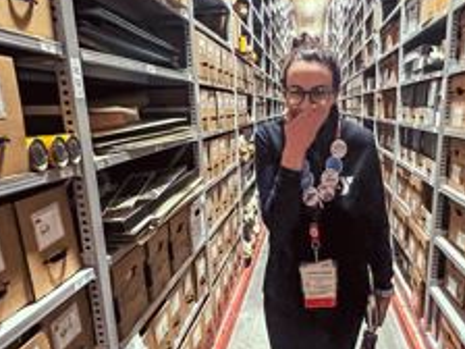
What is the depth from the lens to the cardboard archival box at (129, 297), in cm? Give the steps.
Opposite edges: (120, 251), (127, 336)
Physical size across the line of sight ≈ 26.5 cm
Apparent size = sqrt((127 - 120)^2 + (336 - 251)^2) = 85 px
Focal length ≈ 410 px
Depth = focal length * physical size / apparent size = 410 * 26.5 / 85 = 127.8 cm
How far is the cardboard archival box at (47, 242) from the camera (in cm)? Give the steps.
Opposite edges: (39, 192), (59, 286)
Physical size across the line of sight ≈ 21.6 cm
Apparent size = sqrt((59 - 39)^2 + (286 - 192)^2) = 96 px
Depth = focal length * physical size / apparent size = 410 * 21.6 / 96 = 92.2 cm
